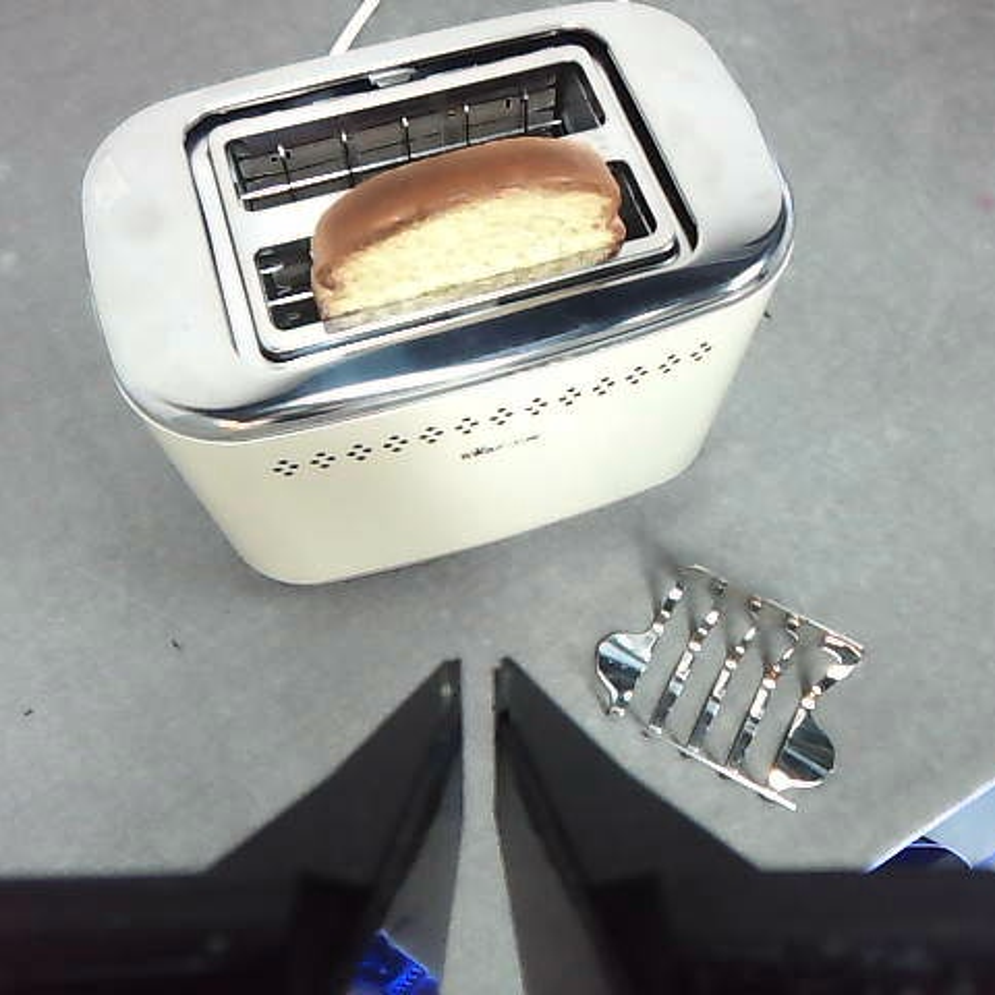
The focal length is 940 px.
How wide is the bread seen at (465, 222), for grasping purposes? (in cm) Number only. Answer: 4.4
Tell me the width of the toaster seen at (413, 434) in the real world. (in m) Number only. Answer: 0.238
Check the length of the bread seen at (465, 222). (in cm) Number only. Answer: 9.9
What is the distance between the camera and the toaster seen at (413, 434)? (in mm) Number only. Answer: 326
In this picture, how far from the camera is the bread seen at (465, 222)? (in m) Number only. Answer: 0.293
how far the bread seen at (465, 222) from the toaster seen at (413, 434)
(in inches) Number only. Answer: 2.9
